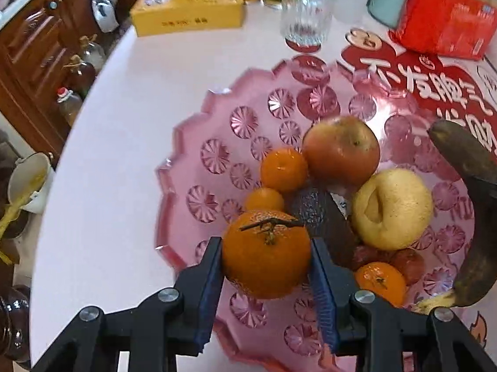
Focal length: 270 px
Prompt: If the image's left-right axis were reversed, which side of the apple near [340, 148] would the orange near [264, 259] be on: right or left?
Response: right

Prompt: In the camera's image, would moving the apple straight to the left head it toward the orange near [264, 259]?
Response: yes

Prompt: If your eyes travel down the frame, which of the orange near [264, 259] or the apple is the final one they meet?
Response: the orange

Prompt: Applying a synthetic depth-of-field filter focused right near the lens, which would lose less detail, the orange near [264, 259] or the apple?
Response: the orange

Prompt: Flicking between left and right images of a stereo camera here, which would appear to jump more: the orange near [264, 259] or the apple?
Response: the orange

